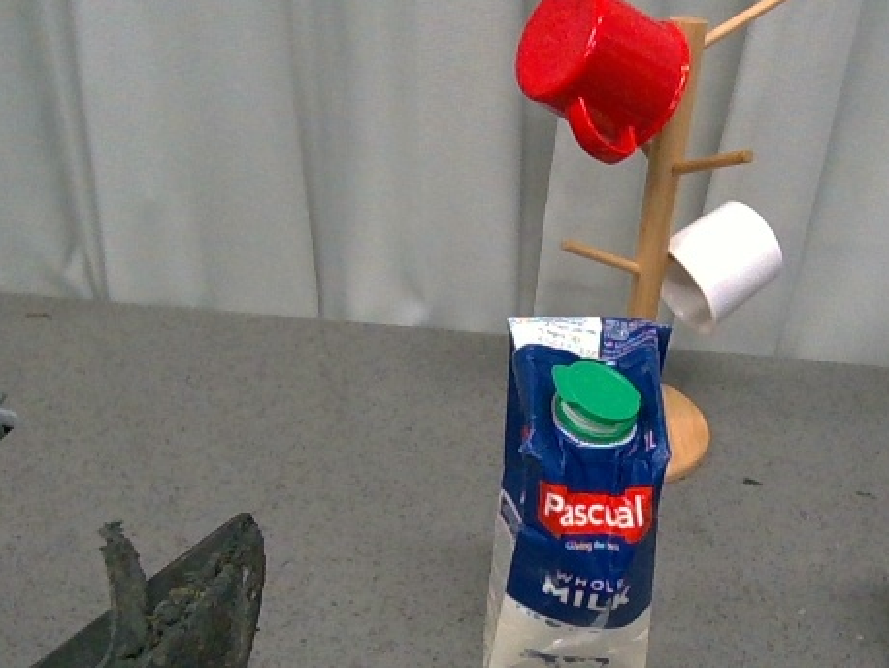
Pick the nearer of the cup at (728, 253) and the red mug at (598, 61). The red mug is closest.
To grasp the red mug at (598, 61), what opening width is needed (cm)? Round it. Approximately 9 cm.
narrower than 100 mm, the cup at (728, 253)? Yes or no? Yes
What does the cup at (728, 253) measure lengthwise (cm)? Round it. Somewhere around 9 cm.
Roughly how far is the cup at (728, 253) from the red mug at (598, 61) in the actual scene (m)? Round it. approx 0.17 m
